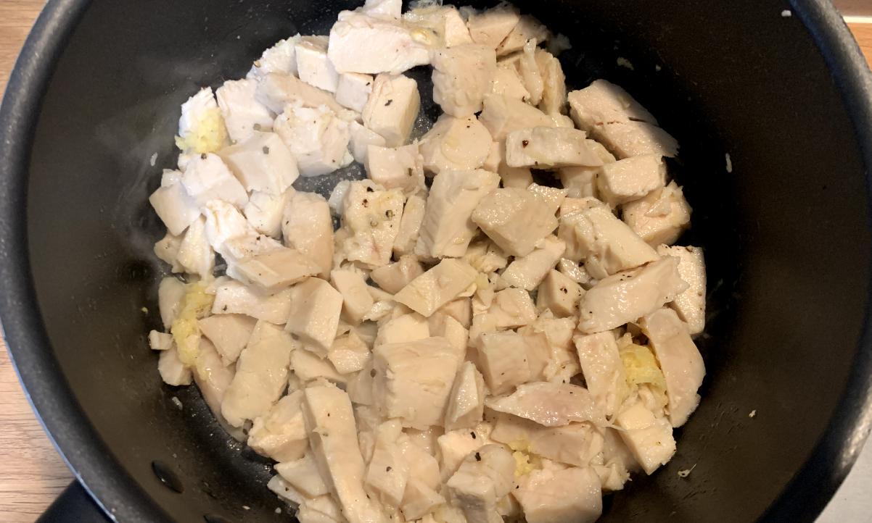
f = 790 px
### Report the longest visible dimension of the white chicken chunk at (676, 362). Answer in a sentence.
I'd guess 3.9 centimeters.

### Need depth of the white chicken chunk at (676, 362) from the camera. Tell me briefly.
Approximately 27.9 centimeters.

